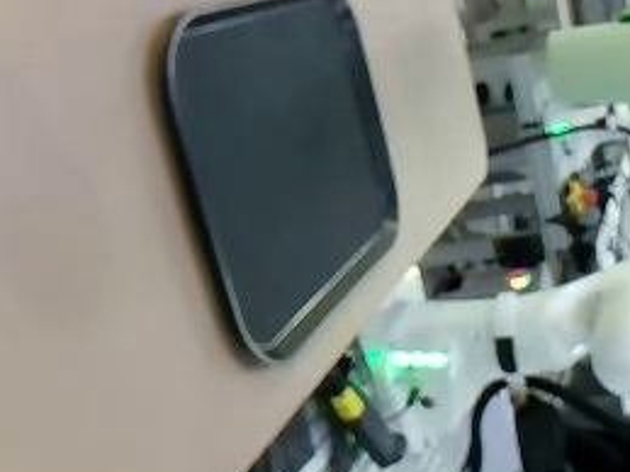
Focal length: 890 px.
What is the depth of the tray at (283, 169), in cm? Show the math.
True span ≈ 26.2 cm
Edge pixels: (245, 4), (324, 320)
Span in the image = √((324 - 245)² + (320 - 4)²) = 326 px
Distance from the camera = focal length · true span / span in the image = 890 · 26.2 / 326 = 71.5 cm
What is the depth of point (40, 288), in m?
0.434
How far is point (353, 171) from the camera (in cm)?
83.7
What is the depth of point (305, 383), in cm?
69.1
